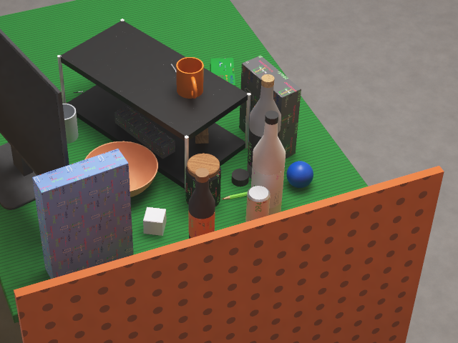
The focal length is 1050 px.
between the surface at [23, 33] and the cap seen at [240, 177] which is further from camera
the surface at [23, 33]

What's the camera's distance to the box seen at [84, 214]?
2.28 m

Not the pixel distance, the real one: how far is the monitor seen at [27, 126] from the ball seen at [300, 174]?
0.67 m

